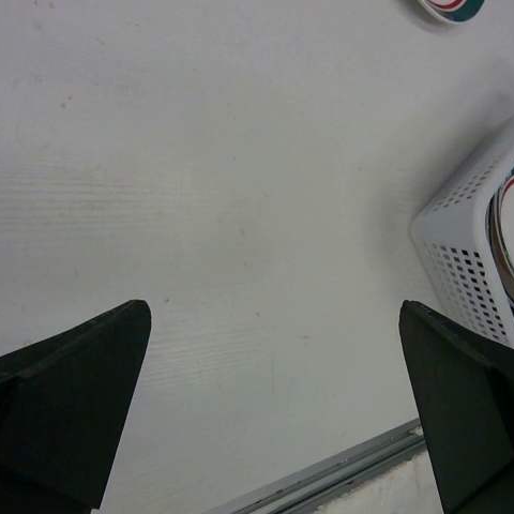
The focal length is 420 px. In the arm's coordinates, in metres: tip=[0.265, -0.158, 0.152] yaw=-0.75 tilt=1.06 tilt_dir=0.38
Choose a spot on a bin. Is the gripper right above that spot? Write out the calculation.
Bin: pixel (469, 257)
Spot straight below the gripper: (137, 293)
Error right in the image ≈ 0.261 m
Error up in the image ≈ 0.026 m
Image right, in the arm's axes = (cos(yaw), sin(yaw)) = (cos(-0.75), sin(-0.75)) = (0.732, -0.682)
Image up, in the arm's axes = (-sin(yaw), cos(yaw)) = (0.682, 0.732)
Move = error right × image right + error up × image up = 0.261 × (0.732, -0.682) + 0.026 × (0.682, 0.732) = (0.209, -0.159) m
Target = tip + move = (0.265, -0.158) + (0.209, -0.159) = (0.474, -0.317) m
Distance to move = √(0.209² + (-0.159)²) = 0.263 m
Lined up (within 0.02 m)? 0.263 ≥ 0.02, so no
